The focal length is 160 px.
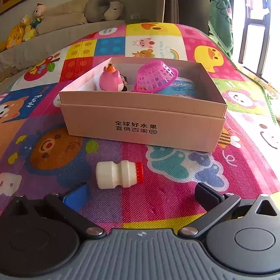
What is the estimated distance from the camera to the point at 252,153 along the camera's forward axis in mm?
190

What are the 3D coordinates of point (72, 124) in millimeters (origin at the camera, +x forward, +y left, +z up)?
(203, 90, 21)

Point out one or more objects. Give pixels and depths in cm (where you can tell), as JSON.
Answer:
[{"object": "pink toy", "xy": [111, 80], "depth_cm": 24.5}, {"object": "pink mesh basket", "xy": [155, 76]}, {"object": "red cap", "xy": [139, 172], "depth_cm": 15.0}, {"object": "pink cardboard box", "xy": [144, 127], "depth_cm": 18.4}, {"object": "play mat", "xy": [161, 204], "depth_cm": 14.0}]

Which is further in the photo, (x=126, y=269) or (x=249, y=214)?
(x=249, y=214)

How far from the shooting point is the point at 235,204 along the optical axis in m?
0.072

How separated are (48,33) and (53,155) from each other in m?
1.360

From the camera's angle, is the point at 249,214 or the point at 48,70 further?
the point at 48,70

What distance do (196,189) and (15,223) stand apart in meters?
0.135

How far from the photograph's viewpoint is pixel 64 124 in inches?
9.58

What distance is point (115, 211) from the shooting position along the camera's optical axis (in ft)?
0.445

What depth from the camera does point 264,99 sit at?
355 mm

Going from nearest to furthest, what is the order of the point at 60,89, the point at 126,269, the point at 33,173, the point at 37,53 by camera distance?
1. the point at 126,269
2. the point at 33,173
3. the point at 60,89
4. the point at 37,53

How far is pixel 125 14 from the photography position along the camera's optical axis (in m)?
1.057

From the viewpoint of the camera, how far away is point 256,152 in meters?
0.191

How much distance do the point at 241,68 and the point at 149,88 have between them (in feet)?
9.851

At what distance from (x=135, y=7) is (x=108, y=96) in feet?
4.502

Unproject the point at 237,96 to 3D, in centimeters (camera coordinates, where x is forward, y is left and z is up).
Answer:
(35.4, -25.5, 11.6)

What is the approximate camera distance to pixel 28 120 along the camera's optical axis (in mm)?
260
